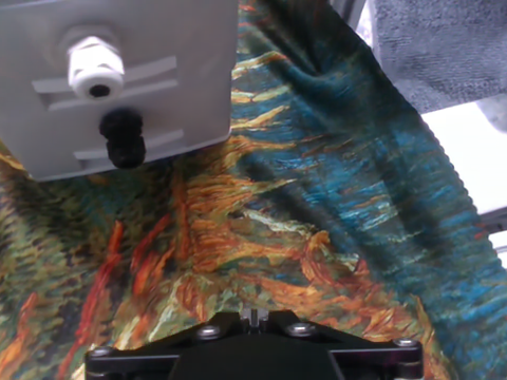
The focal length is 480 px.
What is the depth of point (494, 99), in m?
0.44
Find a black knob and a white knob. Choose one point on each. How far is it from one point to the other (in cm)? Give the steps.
Black knob: at (123, 121), depth ≈ 32.7 cm
White knob: at (94, 57), depth ≈ 24.3 cm
Offset in the image plane ≈ 2.4 cm
Depth offset = 32.7 - 24.3 = 8.4 cm
Straight-line distance = sqrt(offset in the image plane^2 + depth offset^2) = sqrt(2.4^2 + 8.4^2) = 8.7 cm
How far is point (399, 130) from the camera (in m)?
0.41
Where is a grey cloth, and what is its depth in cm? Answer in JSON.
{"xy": [465, 51], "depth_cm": 45.2}
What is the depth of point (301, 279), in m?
0.37
